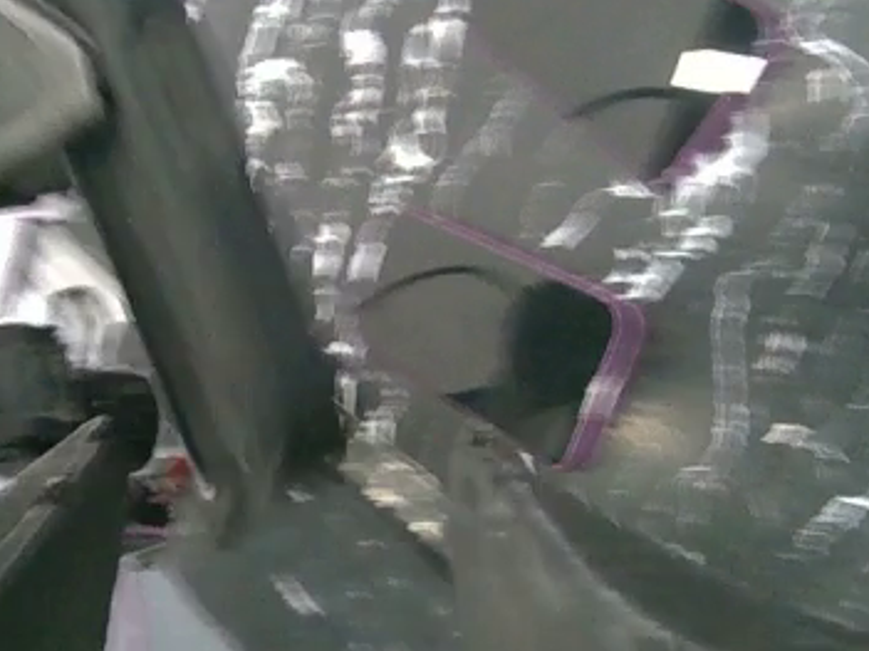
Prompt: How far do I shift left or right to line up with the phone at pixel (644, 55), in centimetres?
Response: 13.4 right

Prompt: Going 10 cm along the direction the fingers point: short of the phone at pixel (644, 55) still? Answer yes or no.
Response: Yes

